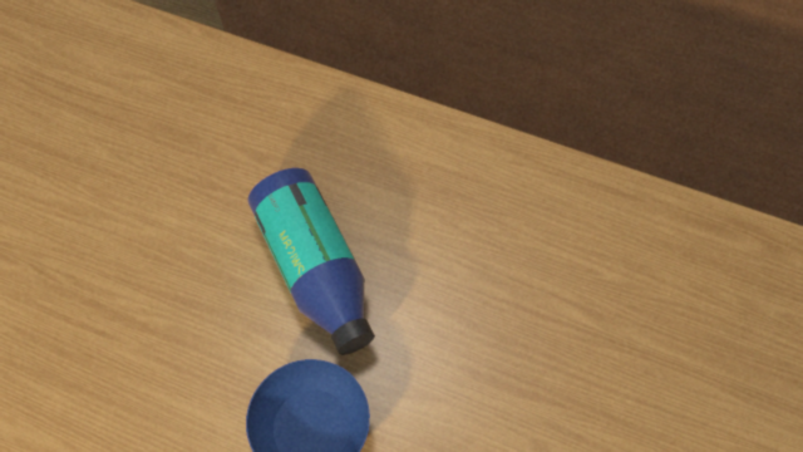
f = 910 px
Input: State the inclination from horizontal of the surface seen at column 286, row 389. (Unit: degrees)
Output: 47°
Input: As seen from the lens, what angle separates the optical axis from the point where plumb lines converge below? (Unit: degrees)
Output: 26°
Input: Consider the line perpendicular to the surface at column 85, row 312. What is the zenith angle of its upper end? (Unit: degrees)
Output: 0°
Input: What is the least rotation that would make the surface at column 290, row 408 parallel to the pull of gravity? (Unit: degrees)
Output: 89°
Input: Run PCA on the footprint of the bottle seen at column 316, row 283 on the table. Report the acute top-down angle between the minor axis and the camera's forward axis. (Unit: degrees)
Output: 64°
